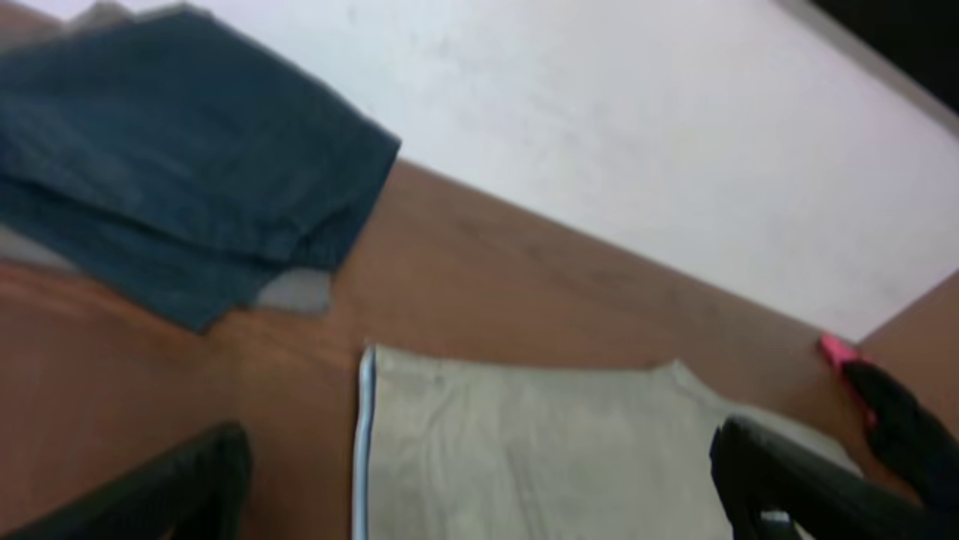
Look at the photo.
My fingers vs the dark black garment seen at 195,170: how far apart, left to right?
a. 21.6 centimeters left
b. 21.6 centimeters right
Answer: a. 21.6 centimeters left
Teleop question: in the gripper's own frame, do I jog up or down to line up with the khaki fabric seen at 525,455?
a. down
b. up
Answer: a. down
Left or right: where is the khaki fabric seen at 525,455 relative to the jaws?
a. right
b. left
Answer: a. right
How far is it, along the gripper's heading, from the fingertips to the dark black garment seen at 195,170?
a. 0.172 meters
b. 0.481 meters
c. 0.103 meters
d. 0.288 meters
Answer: d. 0.288 meters
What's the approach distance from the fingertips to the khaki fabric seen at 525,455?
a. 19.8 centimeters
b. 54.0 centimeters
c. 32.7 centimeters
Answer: a. 19.8 centimeters
